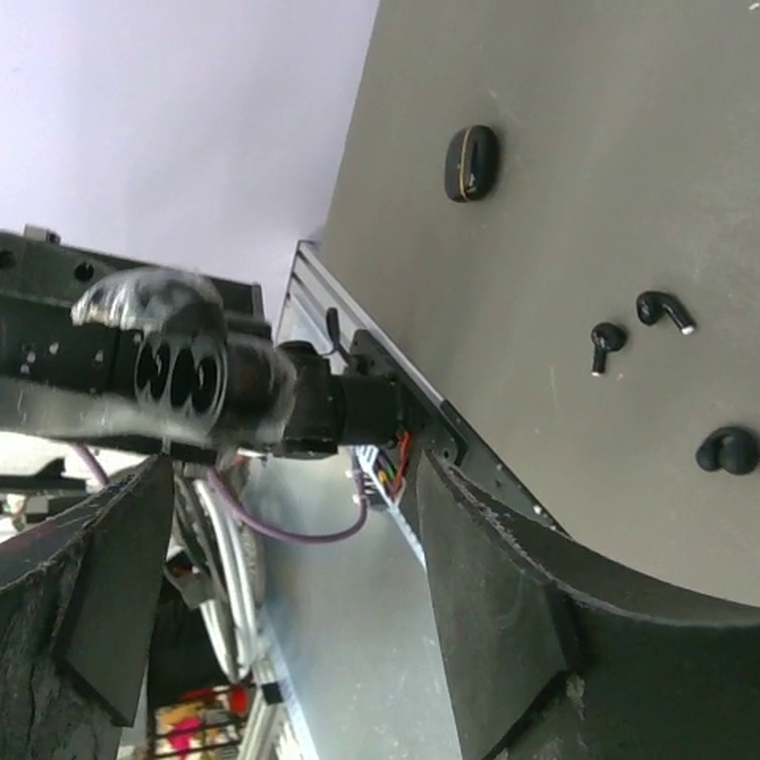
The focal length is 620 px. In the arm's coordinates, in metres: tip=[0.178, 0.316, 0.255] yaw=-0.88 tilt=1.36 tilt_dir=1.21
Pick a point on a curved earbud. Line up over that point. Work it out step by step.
Curved earbud: pixel (654, 304)
Spot straight below the gripper: right of the image
Gap right in the image ~ -0.071 m
Gap up in the image ~ 0.087 m
Image right, in the arm's axes = (cos(yaw), sin(yaw)) = (cos(-0.88), sin(-0.88)) = (0.637, -0.771)
Image up, in the arm's axes = (-sin(yaw), cos(yaw)) = (0.771, 0.637)
Move = gap right * image right + gap up * image up = -0.071 * (0.637, -0.771) + 0.087 * (0.771, 0.637) = (0.022, 0.110) m
Target = tip + move = (0.178, 0.316) + (0.022, 0.110) = (0.200, 0.426) m
Length of the move = sqrt(0.022**2 + 0.110**2) = 0.112 m
Lined up to begin with (within 0.02 m)? 0.112 >= 0.02, so no
